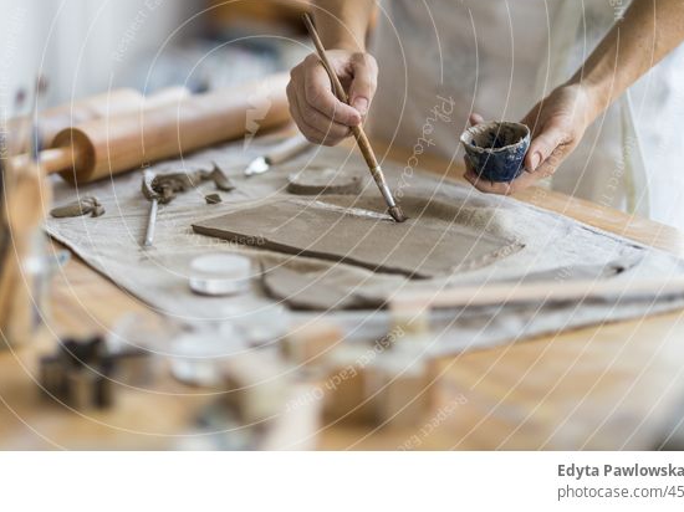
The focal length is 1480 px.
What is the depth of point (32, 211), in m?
1.017
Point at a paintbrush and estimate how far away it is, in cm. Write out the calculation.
Pixel: (355, 129)
Opposite edges: (305, 13), (399, 221)
Span in pixels = sqrt((399 - 305)^2 + (221 - 13)^2) = 228 px
Physical span ≈ 19.9 cm
Depth = focal length * physical span / span in pixels = 1480 * 19.9 / 228 = 129.2 cm
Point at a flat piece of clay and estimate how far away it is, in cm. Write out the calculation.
Pixel: (369, 234)
Opposite edges: (195, 224), (521, 246)
Span in pixels = sqrt((521 - 195)^2 + (246 - 224)^2) = 327 px
Physical span ≈ 26.3 cm
Depth = focal length * physical span / span in pixels = 1480 * 26.3 / 327 = 119.0 cm
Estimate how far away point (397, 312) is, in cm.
108.5
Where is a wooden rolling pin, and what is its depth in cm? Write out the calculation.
Pixel: (166, 129)
Opposite edges: (44, 164), (285, 97)
Span in pixels = sqrt((285 - 44)^2 + (164 - 97)^2) = 250 px
Physical span ≈ 23.3 cm
Depth = focal length * physical span / span in pixels = 1480 * 23.3 / 250 = 137.9 cm
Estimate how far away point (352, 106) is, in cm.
130.4
